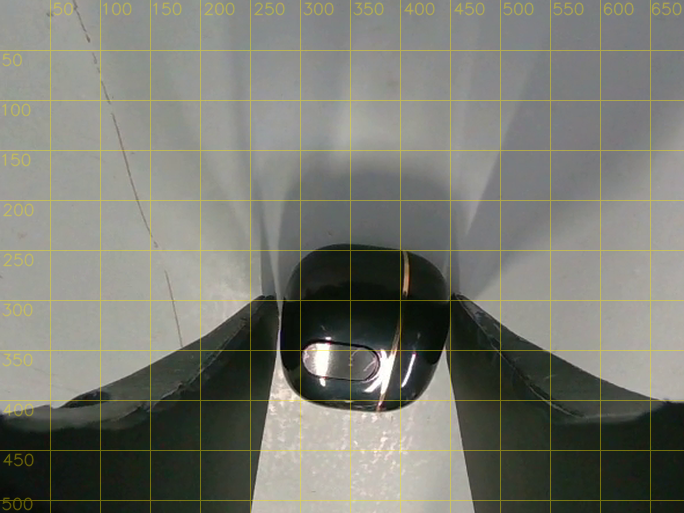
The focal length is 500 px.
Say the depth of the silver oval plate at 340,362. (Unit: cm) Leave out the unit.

12.9

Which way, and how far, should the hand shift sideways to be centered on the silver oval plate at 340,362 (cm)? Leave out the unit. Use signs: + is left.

0.5

